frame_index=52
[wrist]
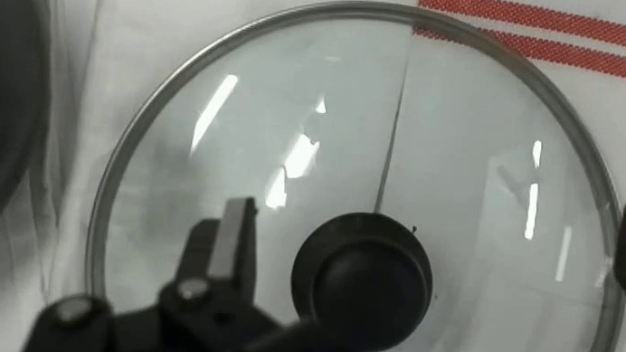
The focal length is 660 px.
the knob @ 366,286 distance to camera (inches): 10
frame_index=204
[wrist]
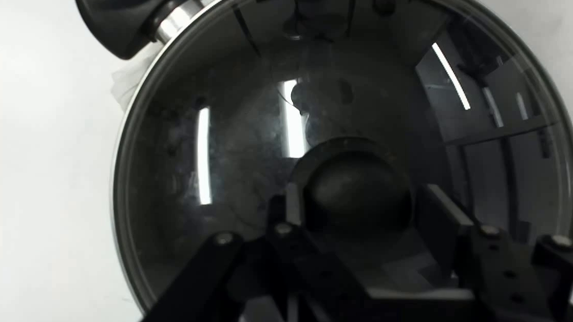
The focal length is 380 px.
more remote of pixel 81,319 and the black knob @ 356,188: pixel 81,319
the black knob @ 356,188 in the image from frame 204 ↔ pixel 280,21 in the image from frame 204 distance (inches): 4
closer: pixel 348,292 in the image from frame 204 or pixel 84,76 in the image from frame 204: pixel 348,292 in the image from frame 204
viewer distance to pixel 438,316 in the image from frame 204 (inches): 4
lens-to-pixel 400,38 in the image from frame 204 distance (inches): 8
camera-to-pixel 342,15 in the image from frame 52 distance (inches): 12
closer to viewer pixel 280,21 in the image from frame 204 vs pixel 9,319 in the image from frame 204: pixel 280,21 in the image from frame 204
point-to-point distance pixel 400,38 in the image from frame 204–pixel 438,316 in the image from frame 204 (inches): 6
